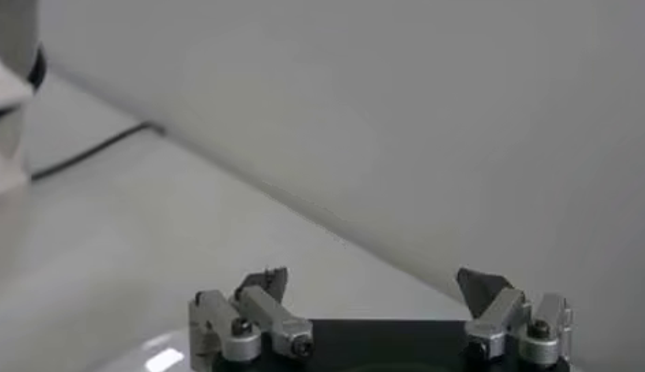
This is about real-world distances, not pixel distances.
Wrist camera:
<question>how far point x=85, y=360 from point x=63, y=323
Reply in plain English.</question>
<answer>I'd say 1.3 inches.</answer>
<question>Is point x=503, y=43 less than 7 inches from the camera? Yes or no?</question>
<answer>no</answer>
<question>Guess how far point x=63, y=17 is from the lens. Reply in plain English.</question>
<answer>Approximately 24.8 inches.</answer>
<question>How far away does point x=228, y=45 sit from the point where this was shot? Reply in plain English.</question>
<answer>It's about 20.4 inches away.</answer>
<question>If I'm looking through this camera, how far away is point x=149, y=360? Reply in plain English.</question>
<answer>12.1 inches from the camera.</answer>
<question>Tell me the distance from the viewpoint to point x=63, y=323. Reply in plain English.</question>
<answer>Depth: 12.8 inches.</answer>
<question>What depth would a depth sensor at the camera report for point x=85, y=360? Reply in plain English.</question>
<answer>About 12.3 inches.</answer>
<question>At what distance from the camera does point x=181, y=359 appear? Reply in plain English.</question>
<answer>Roughly 12.6 inches.</answer>
